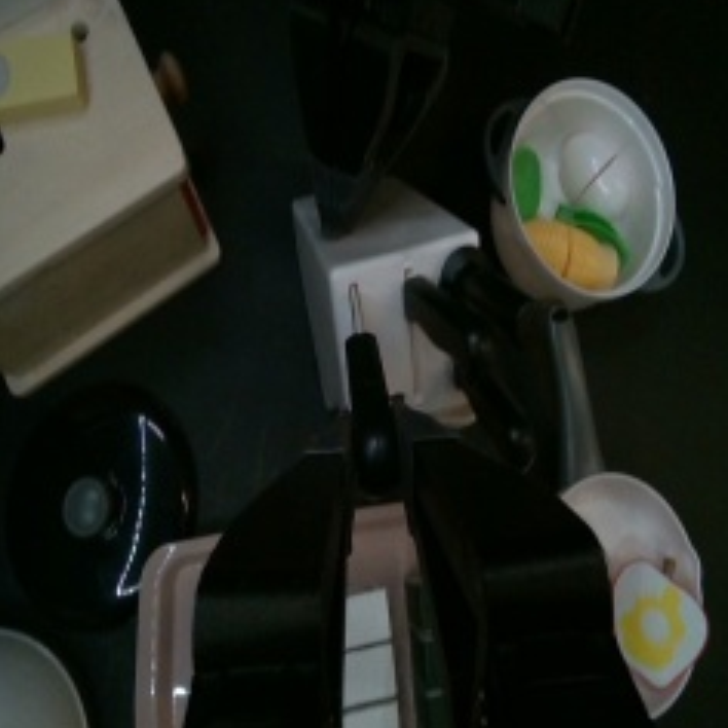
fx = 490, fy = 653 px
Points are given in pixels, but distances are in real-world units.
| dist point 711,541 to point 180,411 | 380 millimetres |
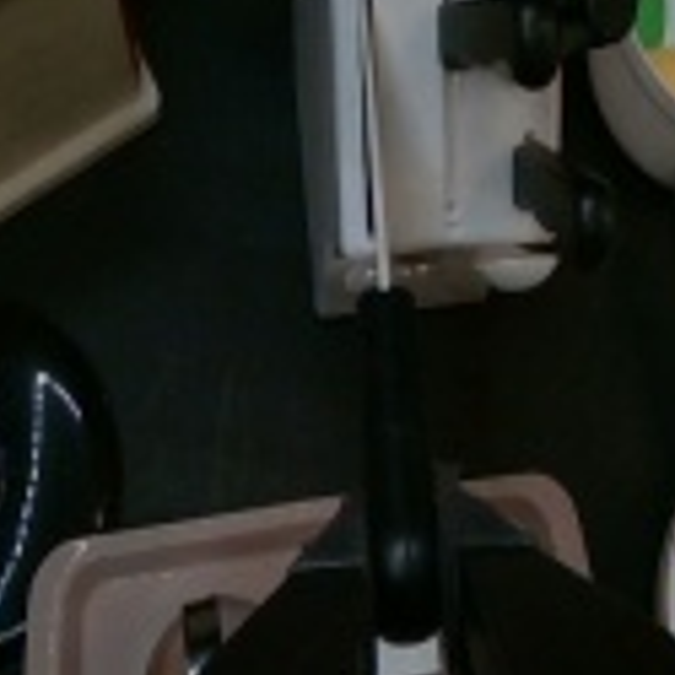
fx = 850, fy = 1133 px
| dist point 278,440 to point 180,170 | 98 millimetres |
